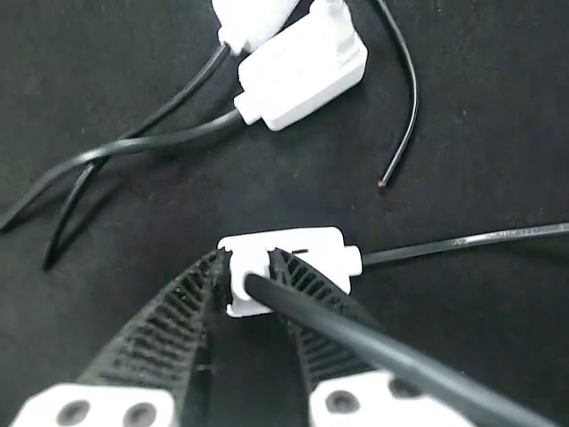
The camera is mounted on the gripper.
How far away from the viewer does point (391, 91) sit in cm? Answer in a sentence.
Seen from the camera, point (391, 91) lies at a depth of 17.9 cm.
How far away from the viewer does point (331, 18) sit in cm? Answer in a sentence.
Seen from the camera, point (331, 18) lies at a depth of 14.6 cm.
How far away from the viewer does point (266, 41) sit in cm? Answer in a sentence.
Seen from the camera, point (266, 41) lies at a depth of 18.0 cm.
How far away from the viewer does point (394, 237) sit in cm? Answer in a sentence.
Seen from the camera, point (394, 237) lies at a depth of 17.0 cm.
